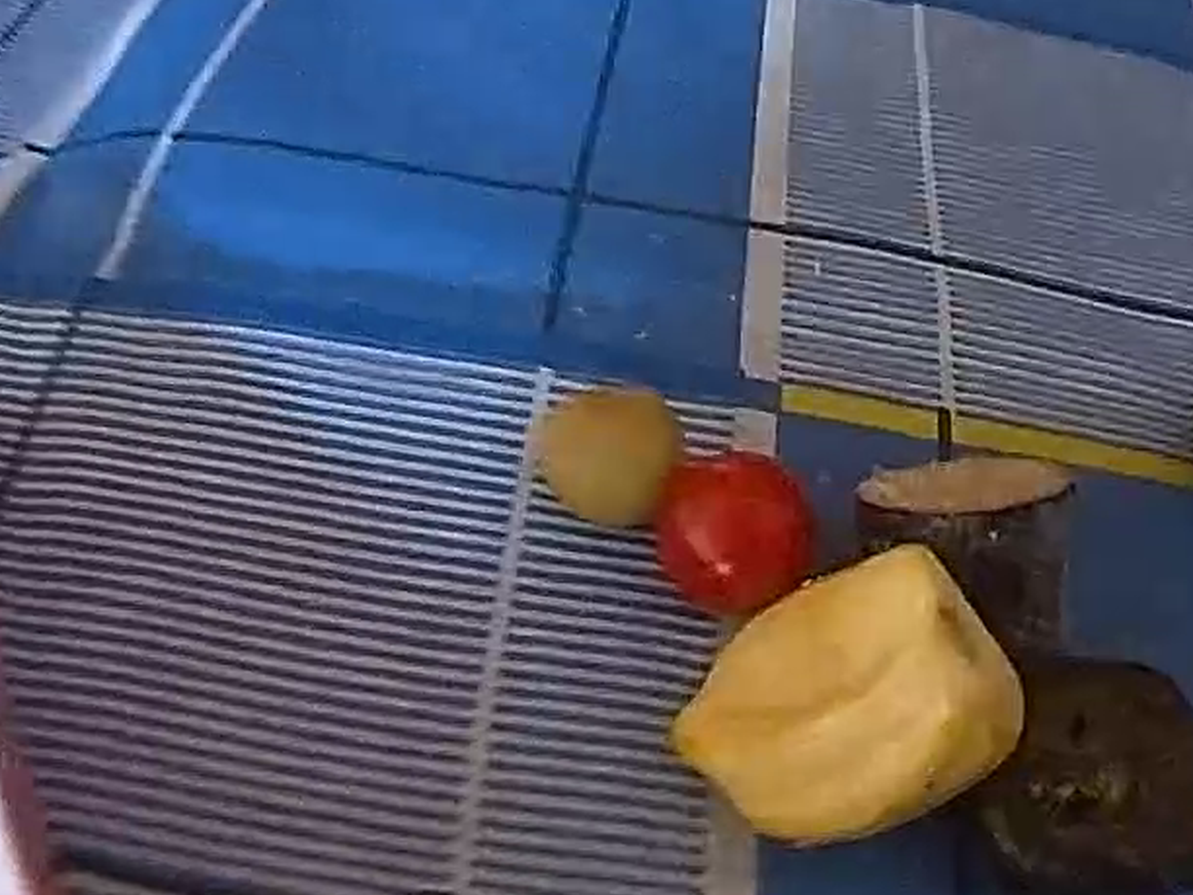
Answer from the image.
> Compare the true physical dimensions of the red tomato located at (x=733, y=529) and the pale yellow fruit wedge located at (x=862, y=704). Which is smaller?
The red tomato.
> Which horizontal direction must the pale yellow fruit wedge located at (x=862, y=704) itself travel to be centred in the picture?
Left.
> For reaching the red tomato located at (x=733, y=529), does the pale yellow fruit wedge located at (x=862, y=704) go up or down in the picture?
Up.
